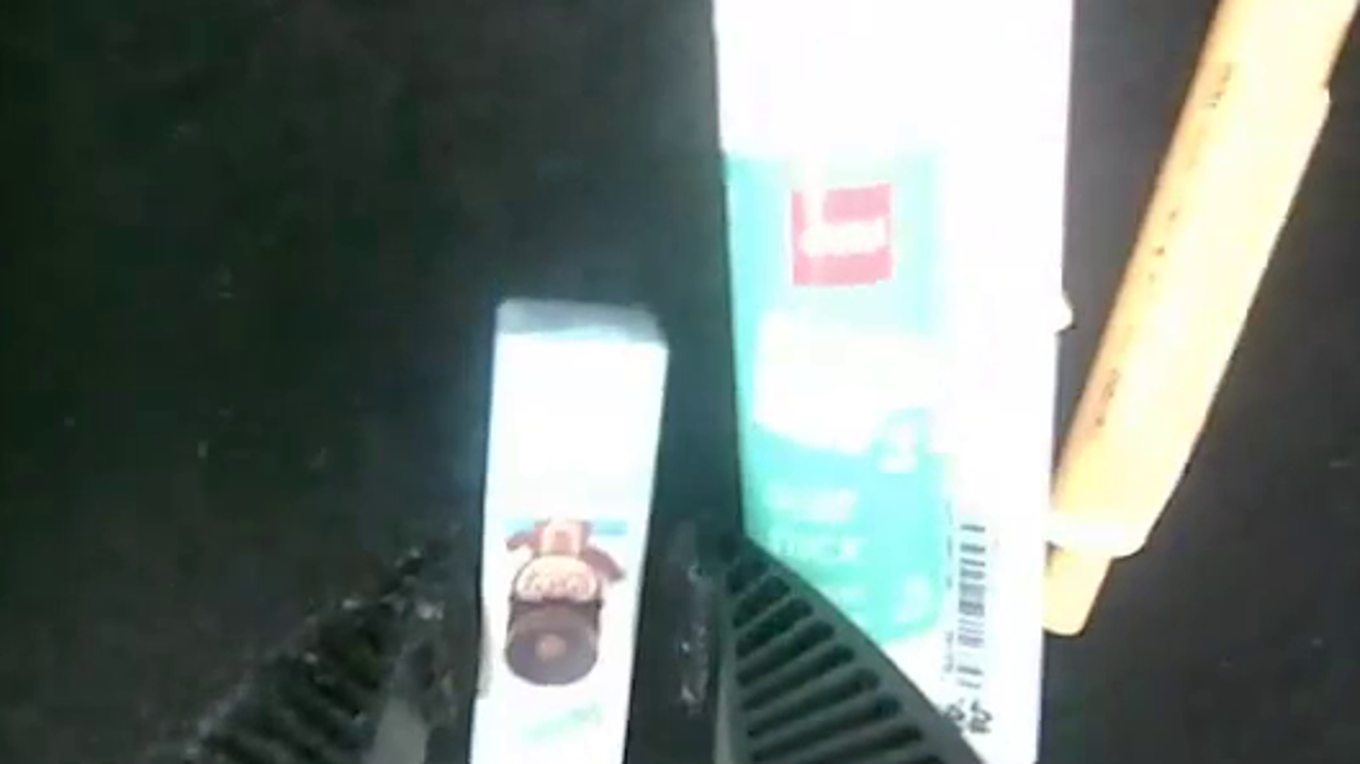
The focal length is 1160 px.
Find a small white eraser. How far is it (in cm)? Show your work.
Position in the image: (569, 446)
Opposite edges: (482, 588), (639, 597)
Size in pixels = sqrt((639 - 482)^2 + (597 - 588)^2) = 157 px
Actual size ≈ 1.6 cm
Distance = focal length * actual size / size in pixels = 1160 * 1.6 / 157 = 11.8 cm
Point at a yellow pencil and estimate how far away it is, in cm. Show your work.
Position in the image: (1207, 201)
Opposite edges: (1153, 197), (1277, 241)
Size in pixels = sqrt((1277 - 1153)^2 + (241 - 197)^2) = 132 px
Actual size ≈ 1.2 cm
Distance = focal length * actual size / size in pixels = 1160 * 1.2 / 132 = 10.5 cm
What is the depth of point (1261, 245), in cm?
11.5
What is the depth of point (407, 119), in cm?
11.3
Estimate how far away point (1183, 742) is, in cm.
13.9
